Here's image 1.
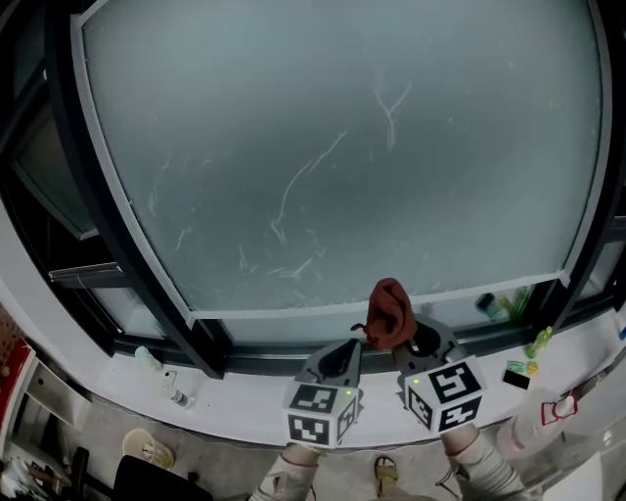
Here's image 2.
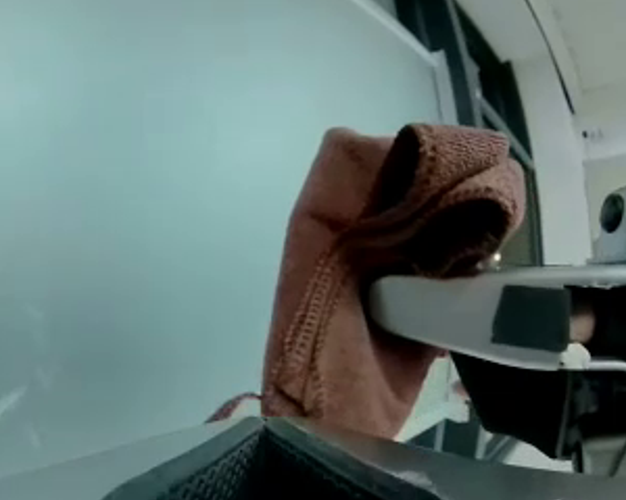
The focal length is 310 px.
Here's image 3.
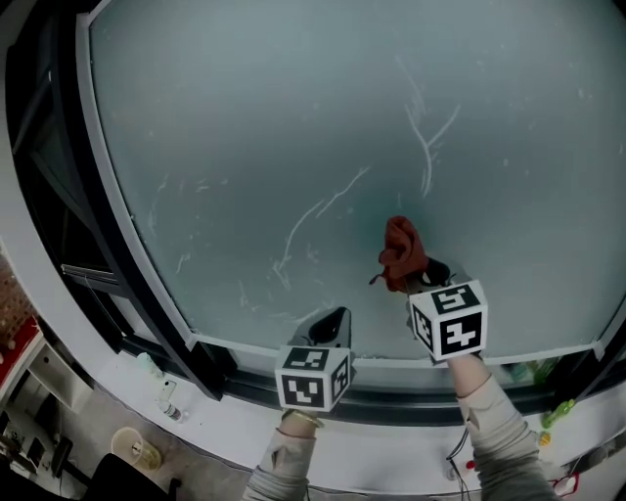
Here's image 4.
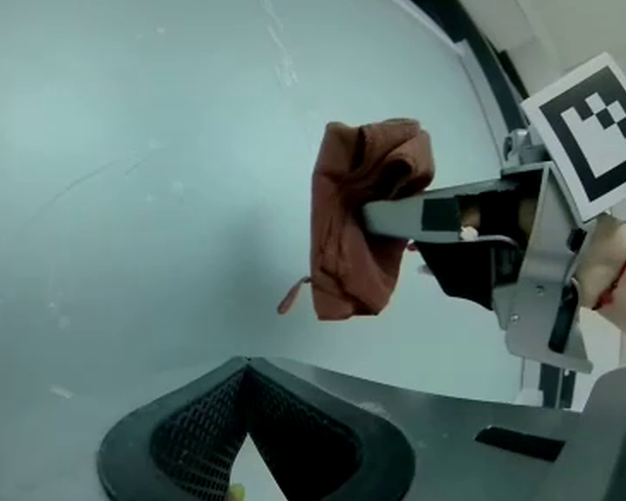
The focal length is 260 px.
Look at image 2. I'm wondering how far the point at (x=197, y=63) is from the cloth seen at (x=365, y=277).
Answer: 51.1 cm.
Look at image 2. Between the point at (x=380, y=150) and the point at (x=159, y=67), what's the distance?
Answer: 46.8 cm.
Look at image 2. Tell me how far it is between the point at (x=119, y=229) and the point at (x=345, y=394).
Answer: 37.6 cm.
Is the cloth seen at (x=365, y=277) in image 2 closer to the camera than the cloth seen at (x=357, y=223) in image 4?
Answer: Yes.
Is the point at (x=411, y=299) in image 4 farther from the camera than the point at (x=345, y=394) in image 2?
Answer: Yes.
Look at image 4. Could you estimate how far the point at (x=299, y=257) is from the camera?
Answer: 26.2 cm.
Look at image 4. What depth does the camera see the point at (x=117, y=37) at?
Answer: 16.5 cm.
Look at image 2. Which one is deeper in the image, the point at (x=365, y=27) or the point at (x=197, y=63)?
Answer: The point at (x=365, y=27).
